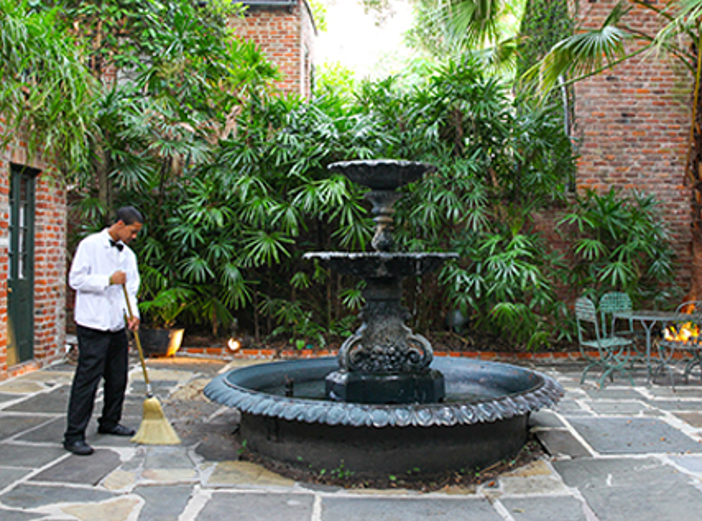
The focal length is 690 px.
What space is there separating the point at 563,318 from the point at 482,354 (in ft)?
3.44

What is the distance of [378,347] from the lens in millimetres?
4475

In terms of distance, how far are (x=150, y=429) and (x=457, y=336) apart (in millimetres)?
4674

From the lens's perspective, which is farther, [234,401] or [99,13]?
[99,13]

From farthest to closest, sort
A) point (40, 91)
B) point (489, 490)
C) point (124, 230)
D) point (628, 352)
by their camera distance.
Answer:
point (628, 352), point (40, 91), point (124, 230), point (489, 490)

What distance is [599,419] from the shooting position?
16.8 ft

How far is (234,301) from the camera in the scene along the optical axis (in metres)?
7.98

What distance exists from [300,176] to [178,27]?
2.35 metres

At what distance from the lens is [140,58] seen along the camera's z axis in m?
8.95

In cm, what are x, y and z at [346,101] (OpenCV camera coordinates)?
(-6, -197, 846)

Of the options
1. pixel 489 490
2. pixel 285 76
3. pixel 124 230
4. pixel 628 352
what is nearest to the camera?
pixel 489 490

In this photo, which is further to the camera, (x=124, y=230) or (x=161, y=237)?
(x=161, y=237)

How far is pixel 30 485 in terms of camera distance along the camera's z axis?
3.67 metres

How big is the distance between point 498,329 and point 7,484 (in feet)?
19.2

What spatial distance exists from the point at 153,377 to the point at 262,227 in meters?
2.16

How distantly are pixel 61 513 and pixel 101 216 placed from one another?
17.3ft

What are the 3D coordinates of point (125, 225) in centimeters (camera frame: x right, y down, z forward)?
(-144, -22, 446)

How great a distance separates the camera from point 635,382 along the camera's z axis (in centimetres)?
661

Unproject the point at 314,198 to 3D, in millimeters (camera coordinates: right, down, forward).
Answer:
(-405, -709, 7805)

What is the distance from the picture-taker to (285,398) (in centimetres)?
398

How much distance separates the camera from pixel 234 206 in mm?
8056

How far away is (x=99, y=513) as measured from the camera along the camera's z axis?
3.29 meters

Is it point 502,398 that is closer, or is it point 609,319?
point 502,398
